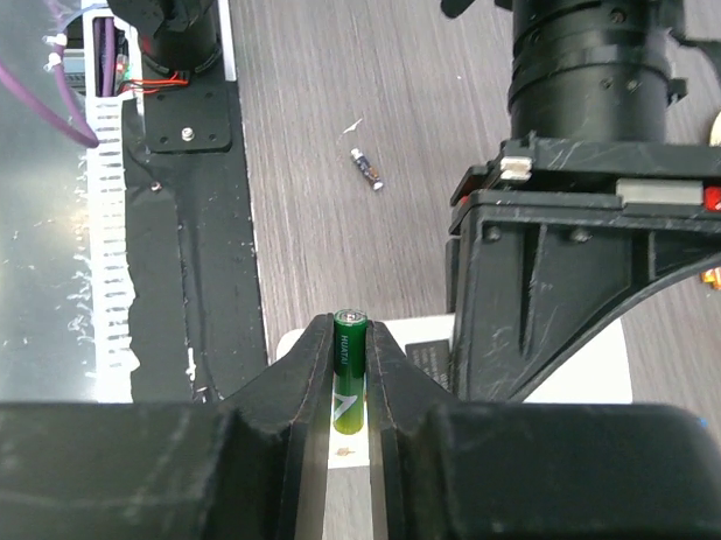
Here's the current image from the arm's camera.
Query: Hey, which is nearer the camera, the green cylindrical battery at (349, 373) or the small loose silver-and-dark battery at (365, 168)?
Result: the green cylindrical battery
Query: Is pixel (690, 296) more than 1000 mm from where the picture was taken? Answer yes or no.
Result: no
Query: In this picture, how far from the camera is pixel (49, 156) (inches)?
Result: approx. 15 in
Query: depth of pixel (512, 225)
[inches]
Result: approx. 6 in
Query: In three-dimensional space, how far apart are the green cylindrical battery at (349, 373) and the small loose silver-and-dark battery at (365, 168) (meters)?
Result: approx. 0.30 m
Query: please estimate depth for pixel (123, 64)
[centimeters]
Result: approx. 40 cm
